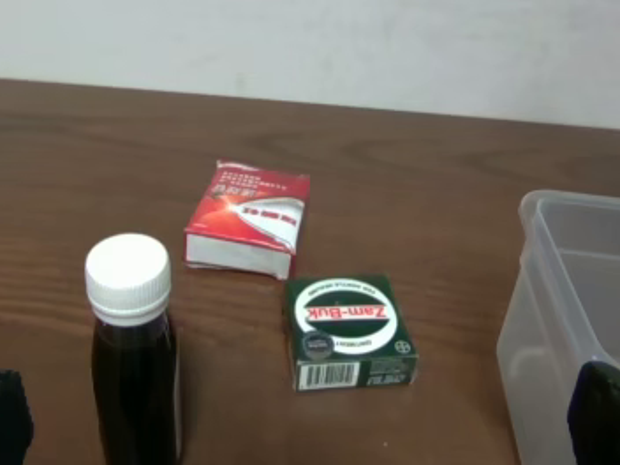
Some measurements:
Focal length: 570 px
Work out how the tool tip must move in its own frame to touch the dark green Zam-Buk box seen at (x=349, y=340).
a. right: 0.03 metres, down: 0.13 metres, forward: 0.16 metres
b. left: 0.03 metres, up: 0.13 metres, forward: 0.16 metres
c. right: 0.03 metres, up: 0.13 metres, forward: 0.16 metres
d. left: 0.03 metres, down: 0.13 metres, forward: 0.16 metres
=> a
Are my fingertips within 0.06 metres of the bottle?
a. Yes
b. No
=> b
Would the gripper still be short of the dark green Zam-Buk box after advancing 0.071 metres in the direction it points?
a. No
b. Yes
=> b
